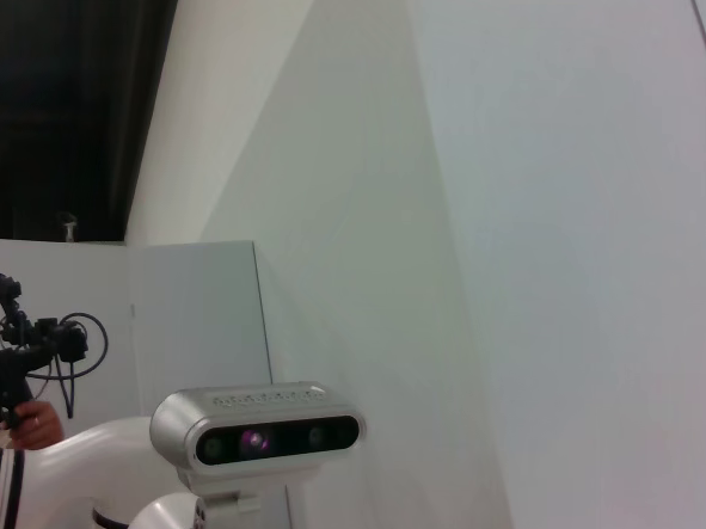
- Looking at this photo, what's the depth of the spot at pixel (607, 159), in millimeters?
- Close to 708 millimeters.
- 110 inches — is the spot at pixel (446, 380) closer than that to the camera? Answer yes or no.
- yes
